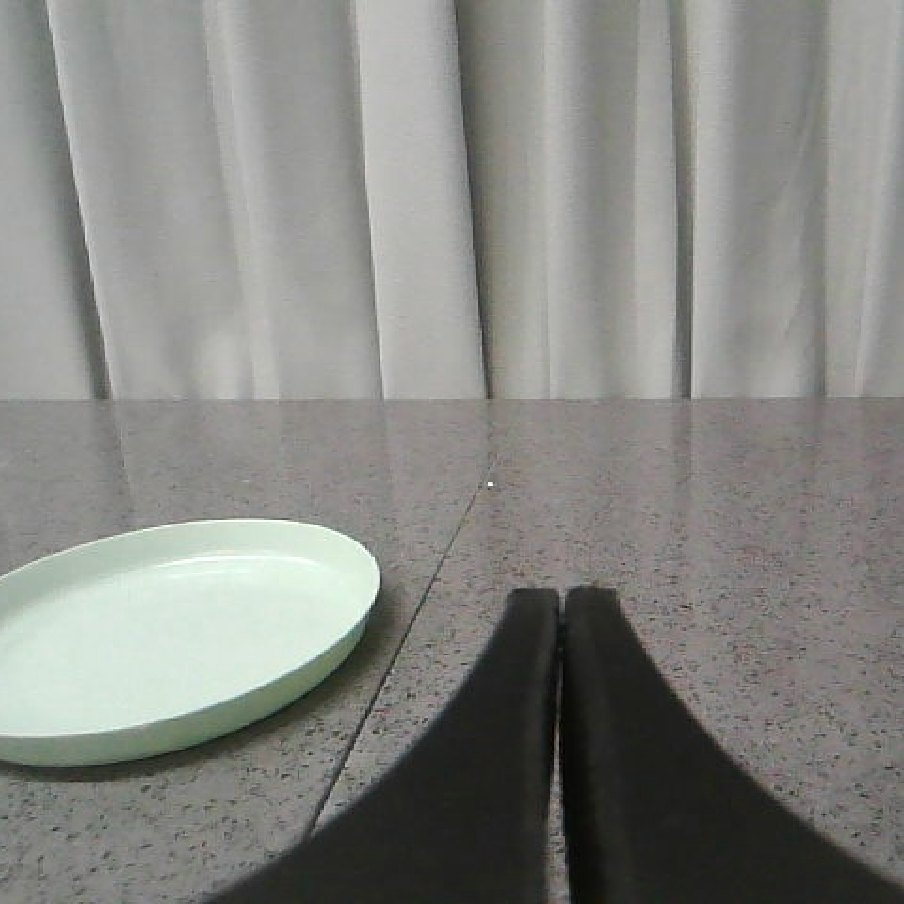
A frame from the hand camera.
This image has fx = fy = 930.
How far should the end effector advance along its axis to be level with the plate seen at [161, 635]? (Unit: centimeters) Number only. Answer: 24.8
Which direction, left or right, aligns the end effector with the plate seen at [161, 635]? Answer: left
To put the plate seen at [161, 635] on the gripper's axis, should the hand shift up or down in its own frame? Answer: down
